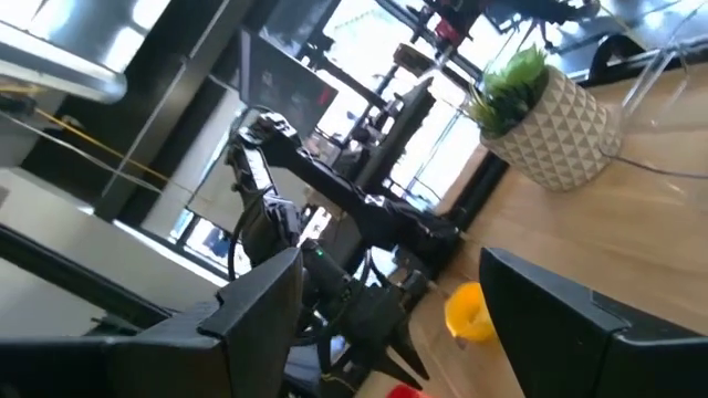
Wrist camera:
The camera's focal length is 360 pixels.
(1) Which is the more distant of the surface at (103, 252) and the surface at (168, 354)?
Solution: The surface at (103, 252).
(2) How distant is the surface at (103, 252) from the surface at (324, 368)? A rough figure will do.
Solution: 3.2 meters.
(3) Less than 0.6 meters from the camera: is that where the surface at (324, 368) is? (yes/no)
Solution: Yes.
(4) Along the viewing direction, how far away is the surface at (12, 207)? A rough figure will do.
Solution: 2.7 meters.
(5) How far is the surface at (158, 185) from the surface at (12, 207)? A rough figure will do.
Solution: 1.0 meters.
